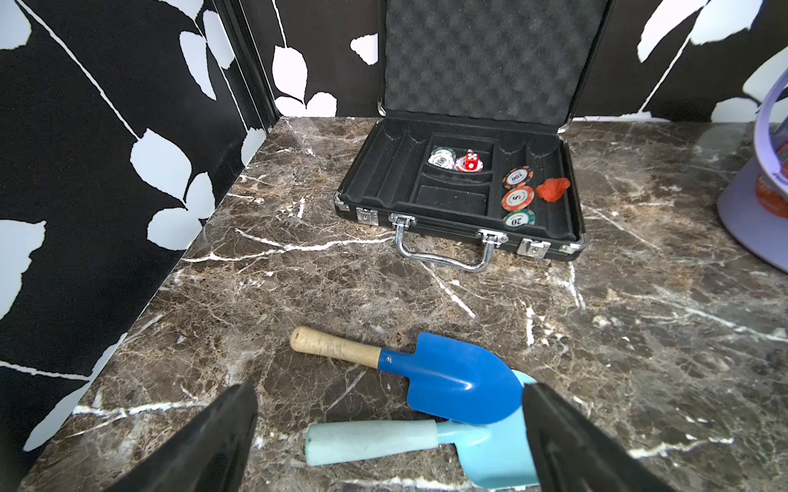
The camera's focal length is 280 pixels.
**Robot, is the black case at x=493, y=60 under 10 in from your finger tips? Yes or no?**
no

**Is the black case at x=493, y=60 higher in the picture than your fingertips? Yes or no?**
Yes.

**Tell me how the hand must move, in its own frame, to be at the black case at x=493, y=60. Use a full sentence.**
The TCP reaches the black case at x=493, y=60 after a tool-frame translation of 15.5 cm to the right, 12.3 cm up and 40.2 cm forward.

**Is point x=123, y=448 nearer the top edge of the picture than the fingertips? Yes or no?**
No.

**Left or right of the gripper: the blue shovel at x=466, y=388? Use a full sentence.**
From the hand's current position, the blue shovel at x=466, y=388 is to the right.

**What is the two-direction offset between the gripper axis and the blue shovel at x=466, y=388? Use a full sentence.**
The sideways and vertical offset from the gripper's axis to the blue shovel at x=466, y=388 is 6.6 cm to the right and 12.1 cm down.

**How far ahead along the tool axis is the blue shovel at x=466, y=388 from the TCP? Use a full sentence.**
Moving straight along its axis, the tool tip reaches the level of the blue shovel at x=466, y=388 after 9.1 cm.

